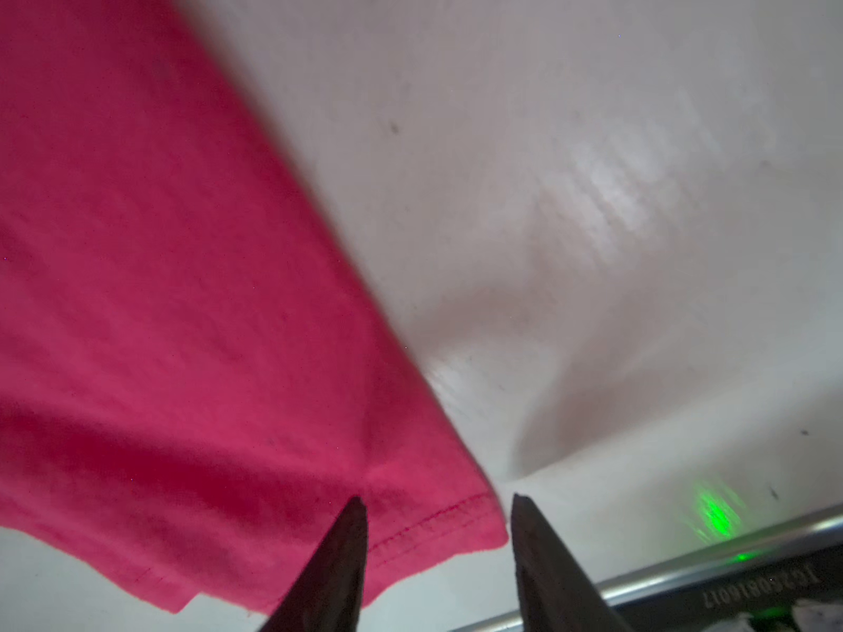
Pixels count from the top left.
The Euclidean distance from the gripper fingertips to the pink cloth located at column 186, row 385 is 75 millimeters.
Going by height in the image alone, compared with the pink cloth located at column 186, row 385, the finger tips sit lower.
